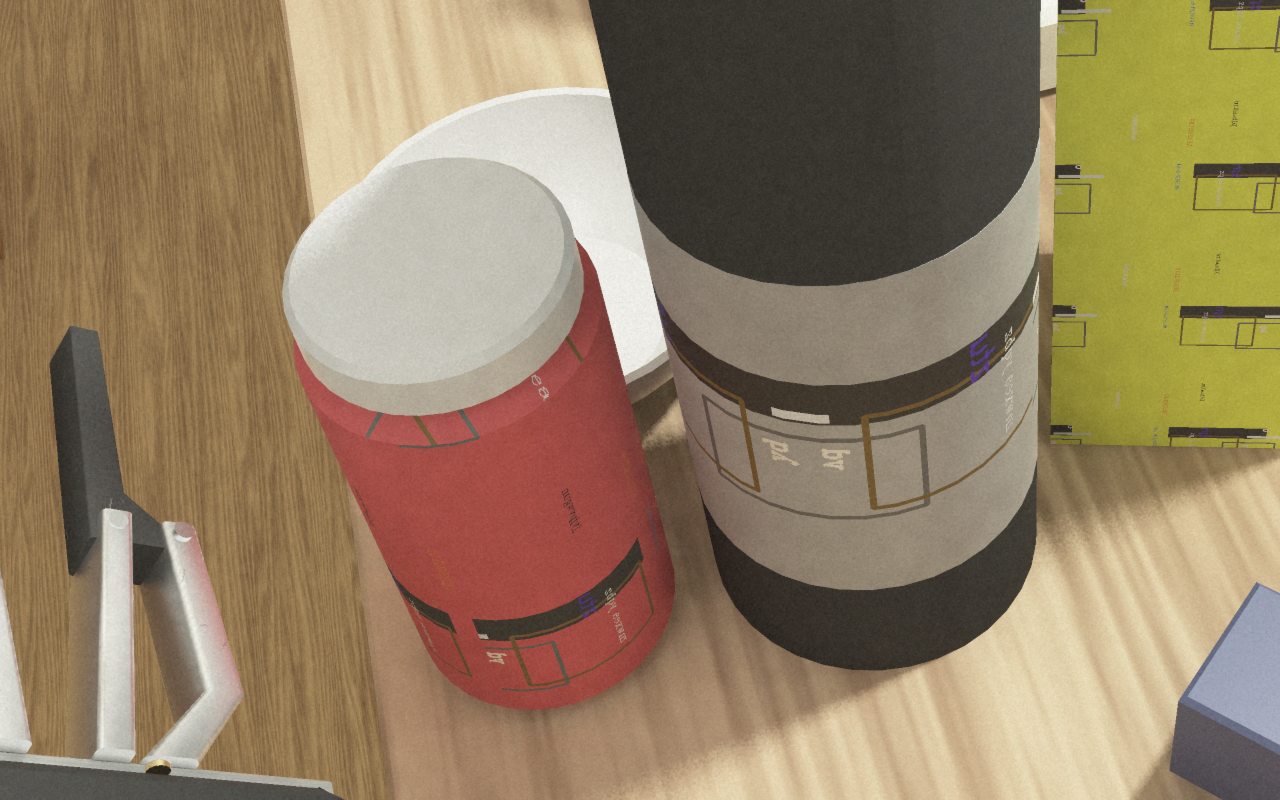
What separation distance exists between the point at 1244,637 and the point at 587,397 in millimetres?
165

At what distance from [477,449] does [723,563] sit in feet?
0.375

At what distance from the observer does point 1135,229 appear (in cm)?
47.6

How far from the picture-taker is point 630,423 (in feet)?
1.552

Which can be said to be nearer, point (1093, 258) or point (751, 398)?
point (751, 398)

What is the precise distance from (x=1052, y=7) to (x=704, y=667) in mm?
235

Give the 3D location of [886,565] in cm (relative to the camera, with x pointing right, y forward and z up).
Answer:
(5.9, 47.6, -4.0)

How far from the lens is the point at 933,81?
1.173 ft

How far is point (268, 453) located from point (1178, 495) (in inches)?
49.10

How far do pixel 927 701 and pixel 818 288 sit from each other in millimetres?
155

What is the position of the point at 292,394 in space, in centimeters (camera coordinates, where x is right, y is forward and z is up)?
(-30.3, 172.8, 0.5)

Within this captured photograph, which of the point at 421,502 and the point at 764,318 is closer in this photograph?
the point at 764,318

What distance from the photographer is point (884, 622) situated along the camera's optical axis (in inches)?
19.57

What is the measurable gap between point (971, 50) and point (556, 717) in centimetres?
23.5

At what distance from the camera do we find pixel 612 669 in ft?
1.684

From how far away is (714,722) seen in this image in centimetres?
51.4

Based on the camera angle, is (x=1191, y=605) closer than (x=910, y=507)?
No

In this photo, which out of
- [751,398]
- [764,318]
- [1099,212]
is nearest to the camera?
[764,318]

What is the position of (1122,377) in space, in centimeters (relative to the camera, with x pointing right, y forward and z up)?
(12.7, 52.2, 0.6)

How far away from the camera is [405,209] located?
44.1 centimetres

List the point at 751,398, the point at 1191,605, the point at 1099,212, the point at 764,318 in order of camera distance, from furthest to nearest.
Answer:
1. the point at 1191,605
2. the point at 1099,212
3. the point at 751,398
4. the point at 764,318

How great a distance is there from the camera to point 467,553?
0.459 m

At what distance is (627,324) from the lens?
0.595 m
